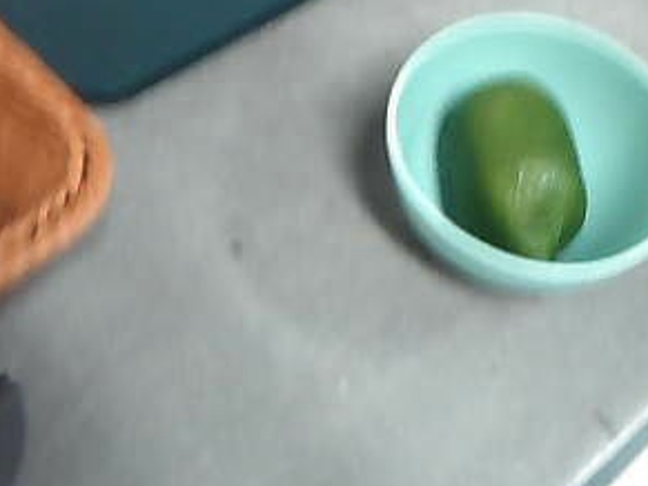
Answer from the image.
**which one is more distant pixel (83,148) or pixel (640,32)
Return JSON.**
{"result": "pixel (640,32)"}

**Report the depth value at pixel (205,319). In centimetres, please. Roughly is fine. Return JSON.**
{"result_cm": 39}

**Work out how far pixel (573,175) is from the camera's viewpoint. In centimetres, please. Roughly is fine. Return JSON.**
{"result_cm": 39}

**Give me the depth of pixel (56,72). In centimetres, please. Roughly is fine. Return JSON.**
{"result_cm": 44}

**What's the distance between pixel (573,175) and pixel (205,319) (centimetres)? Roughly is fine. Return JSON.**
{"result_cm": 15}

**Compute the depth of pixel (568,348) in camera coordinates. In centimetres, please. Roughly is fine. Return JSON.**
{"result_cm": 40}

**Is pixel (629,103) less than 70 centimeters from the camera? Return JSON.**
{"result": true}

